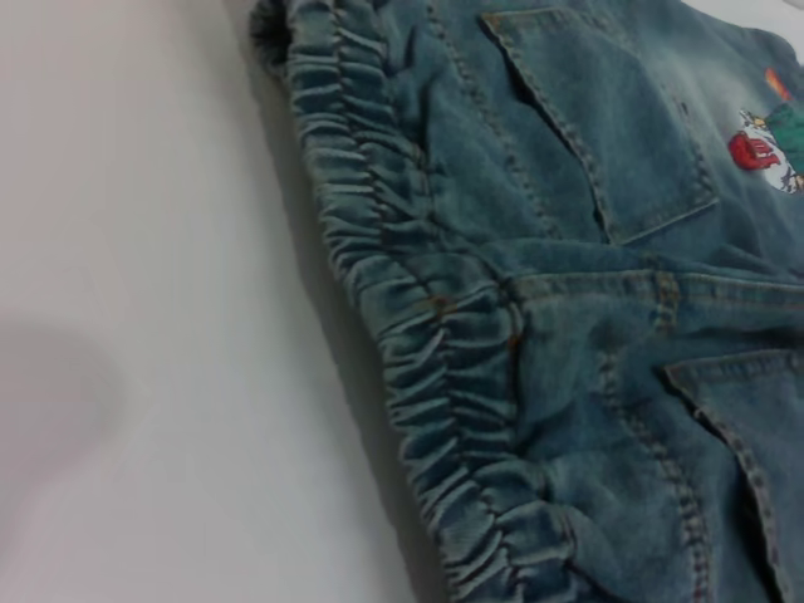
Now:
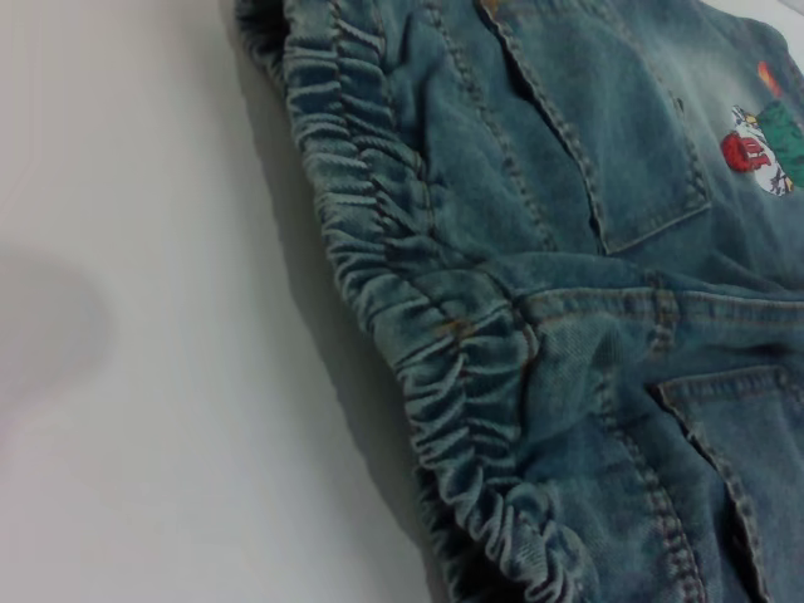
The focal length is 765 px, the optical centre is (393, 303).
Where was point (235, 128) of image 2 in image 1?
[248, 130]
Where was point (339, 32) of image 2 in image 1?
[340, 38]
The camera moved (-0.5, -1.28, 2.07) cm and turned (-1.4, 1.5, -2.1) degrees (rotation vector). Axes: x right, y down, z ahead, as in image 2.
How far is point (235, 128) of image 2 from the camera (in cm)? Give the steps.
Match in image 1: (248, 130)
Lens distortion: small
With the camera's turn undone = (248, 130) rotated by (1.4, -1.5, 2.1) degrees = (233, 104)
Parallax in y = 104 - 128 = -24 px
Pixels from centre = 104 - 303 = -199 px
Depth = (focal length × move down - pixels from centre × move ahead) / parallax = (765 × (-1.28) - (-199) × 2.07) / (-24) = (-979.2 - (-411.93)) / (-24) = -567.27 / (-24) = 23.6 cm
